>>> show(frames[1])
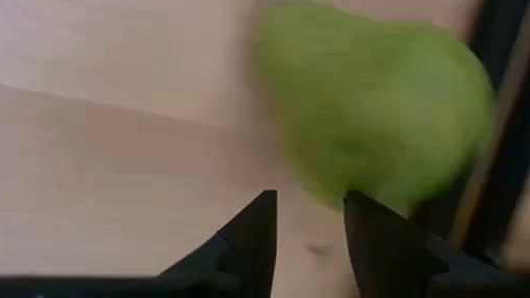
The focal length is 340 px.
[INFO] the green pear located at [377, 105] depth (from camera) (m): 0.098
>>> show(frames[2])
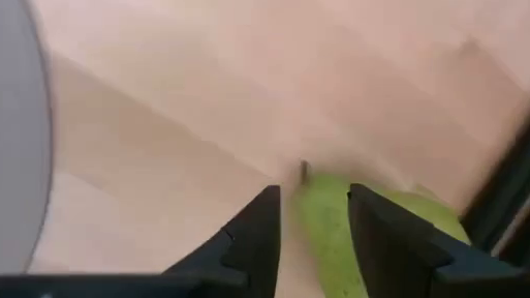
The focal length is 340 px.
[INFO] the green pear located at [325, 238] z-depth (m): 0.180
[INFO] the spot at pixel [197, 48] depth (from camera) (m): 0.166
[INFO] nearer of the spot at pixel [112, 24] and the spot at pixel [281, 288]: spot at pixel [112, 24]
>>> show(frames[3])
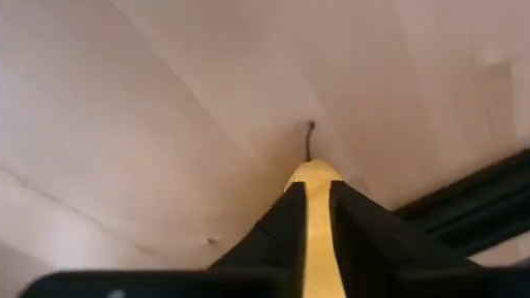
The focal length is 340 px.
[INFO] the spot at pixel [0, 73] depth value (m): 0.131
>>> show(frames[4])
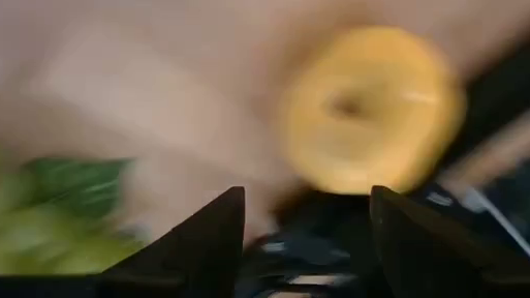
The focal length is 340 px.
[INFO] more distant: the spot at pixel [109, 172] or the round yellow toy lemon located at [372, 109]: spot at pixel [109, 172]
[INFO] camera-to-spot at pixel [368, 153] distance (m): 0.158
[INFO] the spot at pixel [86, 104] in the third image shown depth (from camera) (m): 0.144
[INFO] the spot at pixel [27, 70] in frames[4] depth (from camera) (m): 0.133
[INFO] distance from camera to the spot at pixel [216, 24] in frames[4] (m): 0.140
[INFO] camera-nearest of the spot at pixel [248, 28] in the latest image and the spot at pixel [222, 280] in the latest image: spot at pixel [222, 280] in the latest image
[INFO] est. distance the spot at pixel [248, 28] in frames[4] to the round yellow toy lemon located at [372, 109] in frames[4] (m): 0.068
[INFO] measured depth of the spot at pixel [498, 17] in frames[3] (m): 0.143
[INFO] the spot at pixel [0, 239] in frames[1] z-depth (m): 0.135
